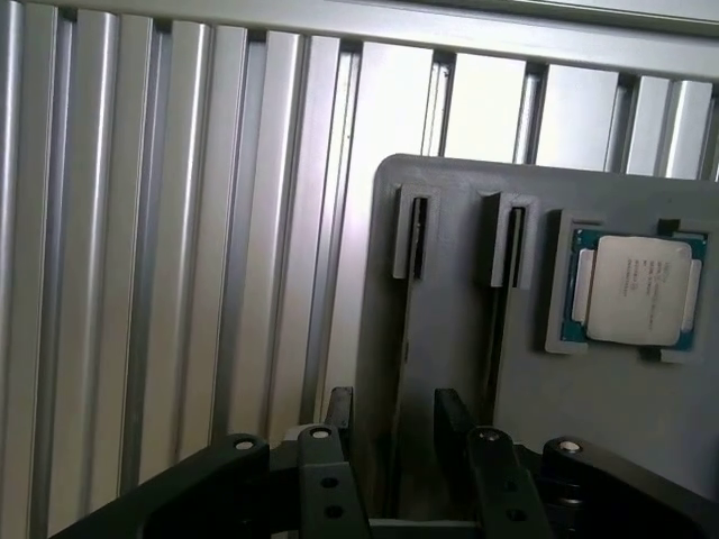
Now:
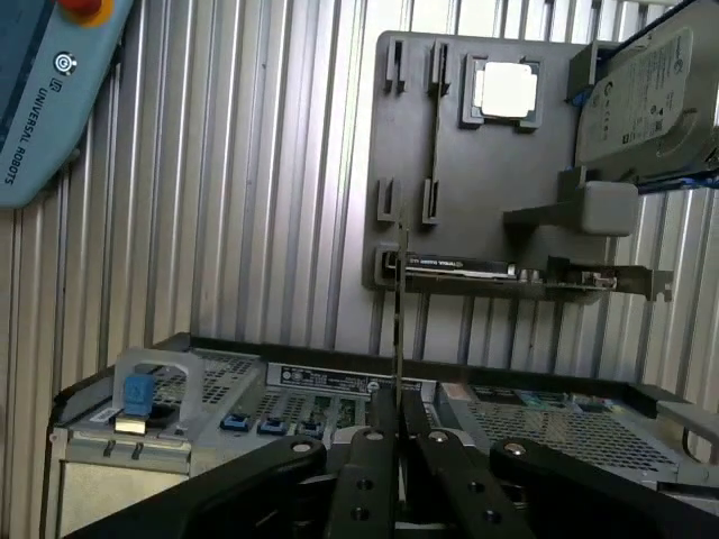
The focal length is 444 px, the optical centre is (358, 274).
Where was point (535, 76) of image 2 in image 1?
[698, 264]
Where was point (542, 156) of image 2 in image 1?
[693, 406]
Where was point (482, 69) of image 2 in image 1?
[591, 247]
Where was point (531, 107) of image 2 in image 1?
[688, 324]
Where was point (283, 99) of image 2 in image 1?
[194, 278]
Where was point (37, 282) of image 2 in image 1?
out of view
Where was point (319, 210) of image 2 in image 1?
hidden
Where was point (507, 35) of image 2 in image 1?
[633, 165]
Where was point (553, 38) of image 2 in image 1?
out of view
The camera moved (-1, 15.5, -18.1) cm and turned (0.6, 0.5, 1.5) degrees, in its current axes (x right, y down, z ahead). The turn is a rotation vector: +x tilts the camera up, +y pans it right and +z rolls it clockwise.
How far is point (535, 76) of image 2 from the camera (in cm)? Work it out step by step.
Match in image 1: (698, 264)
Lens distortion: small
With the camera's turn undone = (698, 264) rotated by (-0.6, -0.5, -1.5) degrees = (691, 260)
Shift in y = 260 - 76 = 184 px
Pixels from centre = 260 - 274 = -14 px
Depth = (focal length · move down - pixels from centre · move ahead) / shift = (444 · 15.5 - (-14) · (-18.1)) / 184 = (6882 - 253.4) / 184 = 6628.6 / 184 = 36.0 cm
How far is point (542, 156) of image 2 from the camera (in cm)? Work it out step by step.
Match in image 1: (693, 406)
Lens distortion: small
With the camera's turn undone = (693, 406) rotated by (-0.6, -0.5, -1.5) degrees = (691, 401)
Shift in y = 401 - 156 = 245 px
Pixels from centre = 401 - 274 = 127 px
Depth = (focal length · move down - pixels from centre · move ahead) / shift = (444 · 15.5 - 127 · (-18.1)) / 245 = (6882 - (-2298.7)) / 245 = 9180.7 / 245 = 37.5 cm
